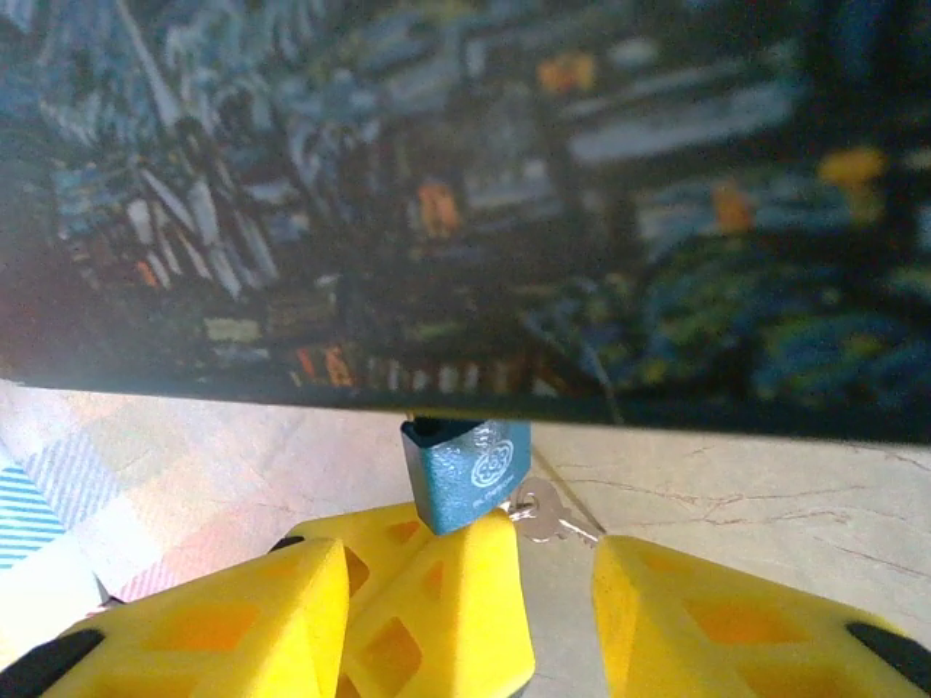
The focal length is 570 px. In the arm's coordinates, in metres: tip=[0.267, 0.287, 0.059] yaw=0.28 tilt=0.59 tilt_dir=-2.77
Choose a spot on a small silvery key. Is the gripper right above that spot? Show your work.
Small silvery key: pixel (541, 512)
Spot straight below the gripper: (513, 510)
Offset right in the picture ≈ -0.010 m, after correcting for the viewing angle (in raw pixels, the point is right of the landing spot)
Offset up in the picture ≈ -0.036 m
Picture right, in the arm's axes = (cos(yaw), sin(yaw)) = (cos(0.28), sin(0.28)) = (0.961, 0.276)
Picture up, in the arm's axes = (-sin(yaw), cos(yaw)) = (-0.276, 0.961)
Move = offset right · picture right + offset up · picture up = -0.010 · (0.961, 0.276) + (-0.036) · (-0.276, 0.961) = (0.000, -0.037) m
New position = tip + move = (0.267, 0.287) + (0.000, -0.037) = (0.267, 0.250) m
Distance to move = √(0.000² + (-0.037)²) = 0.037 m
Lined up (within 0.02 m)? 0.037 ≥ 0.02, so no
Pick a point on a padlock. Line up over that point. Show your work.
Padlock: pixel (469, 471)
Spot straight below the gripper: (513, 510)
Offset right in the picture ≈ -0.006 m
Offset up in the picture ≈ 0.011 m
Picture right, in the arm's axes = (cos(yaw), sin(yaw)) = (cos(0.28), sin(0.28)) = (0.961, 0.276)
Picture up, in the arm's axes = (-sin(yaw), cos(yaw)) = (-0.276, 0.961)
Move = offset right · picture right + offset up · picture up = -0.006 · (0.961, 0.276) + 0.011 · (-0.276, 0.961) = (-0.009, 0.009) m
New position = tip + move = (0.267, 0.287) + (-0.009, 0.009) = (0.258, 0.296) m
Distance to move = √((-0.009)² + 0.009²) = 0.013 m
Lined up already (within 0.02 m)? 0.013 < 0.02, so yes
